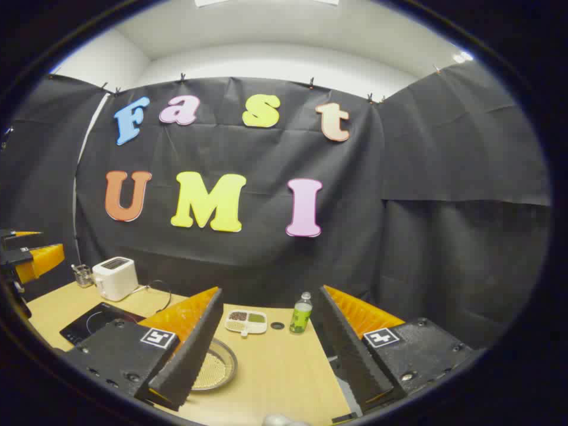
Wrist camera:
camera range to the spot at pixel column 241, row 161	91.0 centimeters
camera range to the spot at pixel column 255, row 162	91.9 centimeters
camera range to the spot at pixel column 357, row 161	95.8 centimeters
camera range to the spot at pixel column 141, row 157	78.2 centimeters
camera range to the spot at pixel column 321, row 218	92.1 centimeters
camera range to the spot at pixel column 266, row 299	88.5 centimeters
